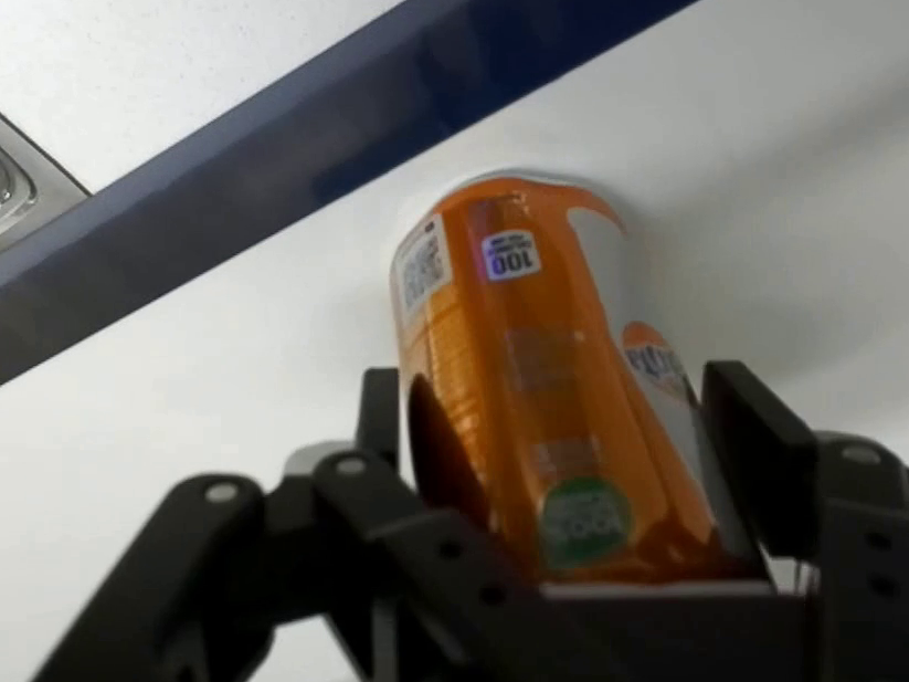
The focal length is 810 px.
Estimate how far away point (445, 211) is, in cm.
17.8
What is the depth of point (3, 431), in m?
0.222
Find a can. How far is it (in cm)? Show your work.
Pixel: (515, 295)
Opposite edges: (412, 449), (676, 355)
Apparent size = √((676 - 412)² + (449 - 355)²) = 280 px
True size ≈ 5.3 cm
Depth = focal length · true size / apparent size = 810 · 5.3 / 280 = 15.3 cm
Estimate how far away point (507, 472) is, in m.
0.133
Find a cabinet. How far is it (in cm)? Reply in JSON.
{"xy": [131, 230], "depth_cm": 23.4}
